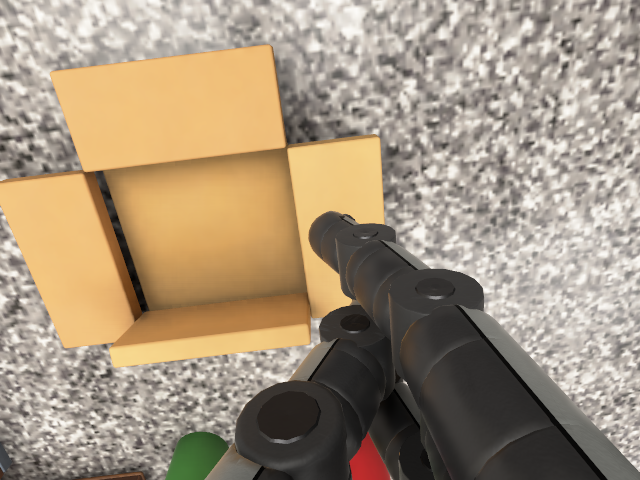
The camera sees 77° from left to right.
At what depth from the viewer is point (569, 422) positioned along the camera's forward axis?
1.86 inches

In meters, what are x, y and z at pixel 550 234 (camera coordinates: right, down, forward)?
(0.182, -0.004, 0.320)

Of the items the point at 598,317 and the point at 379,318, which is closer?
the point at 379,318

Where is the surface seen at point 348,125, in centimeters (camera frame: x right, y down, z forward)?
(2.0, -7.9, 28.0)

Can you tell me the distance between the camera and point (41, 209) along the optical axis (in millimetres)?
265

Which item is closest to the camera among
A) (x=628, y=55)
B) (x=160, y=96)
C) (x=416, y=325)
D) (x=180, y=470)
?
(x=416, y=325)

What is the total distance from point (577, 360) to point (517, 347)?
38.3 centimetres

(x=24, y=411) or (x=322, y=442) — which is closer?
(x=322, y=442)

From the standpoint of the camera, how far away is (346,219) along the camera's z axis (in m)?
0.12

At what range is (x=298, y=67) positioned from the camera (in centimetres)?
26.4

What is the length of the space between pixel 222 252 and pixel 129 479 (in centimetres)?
25.7

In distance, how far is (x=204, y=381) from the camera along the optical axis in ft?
1.19

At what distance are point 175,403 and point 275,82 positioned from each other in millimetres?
295

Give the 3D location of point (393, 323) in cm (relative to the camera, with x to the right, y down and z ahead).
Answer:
(1.4, 1.6, 7.8)

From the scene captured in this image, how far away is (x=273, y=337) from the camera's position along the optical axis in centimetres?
26.1

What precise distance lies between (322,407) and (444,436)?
1.24 inches

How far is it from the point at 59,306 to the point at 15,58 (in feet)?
0.55

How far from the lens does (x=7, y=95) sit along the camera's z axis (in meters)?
0.26

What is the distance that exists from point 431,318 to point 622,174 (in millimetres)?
318

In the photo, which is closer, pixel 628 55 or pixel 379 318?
pixel 379 318

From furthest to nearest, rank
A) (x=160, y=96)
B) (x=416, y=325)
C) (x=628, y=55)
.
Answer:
(x=628, y=55) > (x=160, y=96) > (x=416, y=325)

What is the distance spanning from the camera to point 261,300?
311 millimetres

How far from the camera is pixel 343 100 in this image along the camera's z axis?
27.4 cm
